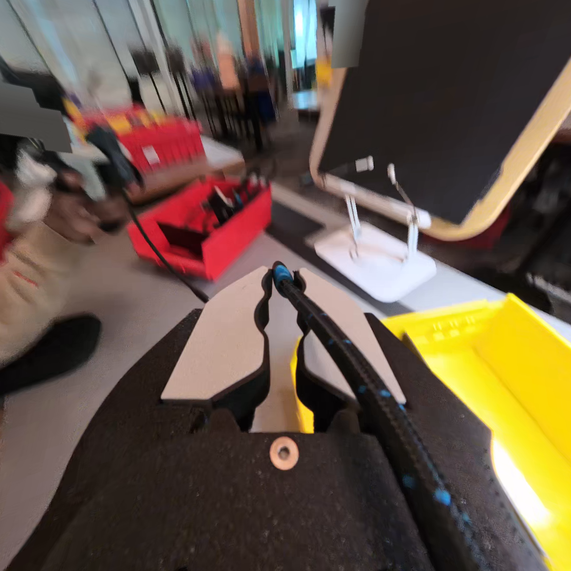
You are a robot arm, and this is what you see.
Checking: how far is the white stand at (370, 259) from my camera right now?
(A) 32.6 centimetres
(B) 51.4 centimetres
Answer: B
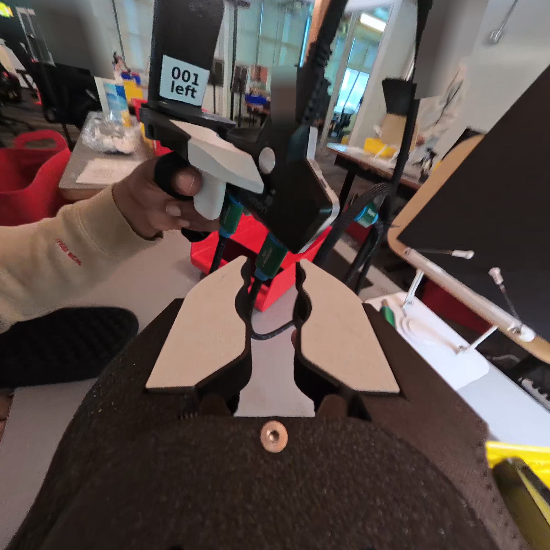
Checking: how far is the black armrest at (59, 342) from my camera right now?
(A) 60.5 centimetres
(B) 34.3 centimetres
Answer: B
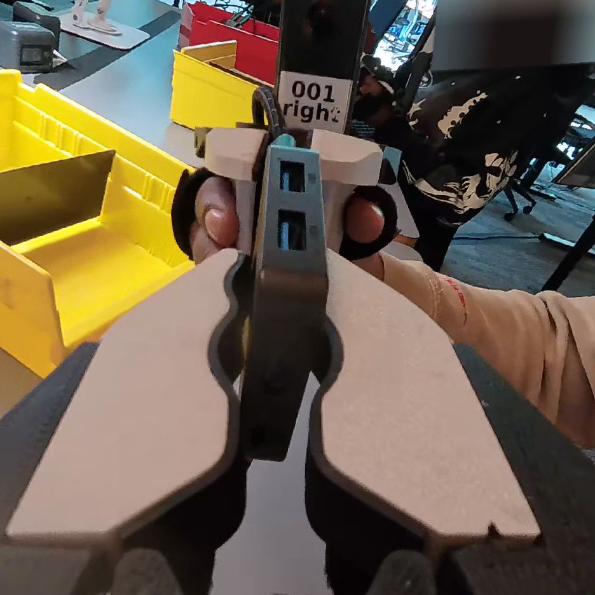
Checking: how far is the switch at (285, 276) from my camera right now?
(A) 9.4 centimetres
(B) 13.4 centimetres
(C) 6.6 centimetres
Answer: A
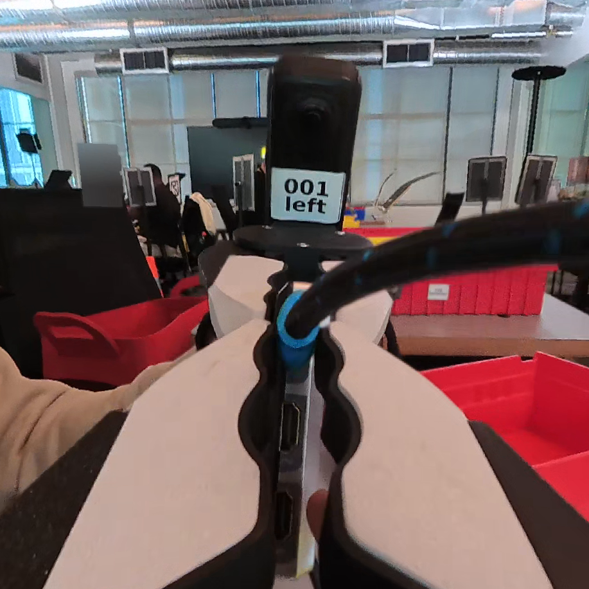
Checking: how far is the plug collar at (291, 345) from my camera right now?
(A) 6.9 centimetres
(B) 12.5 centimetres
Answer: B
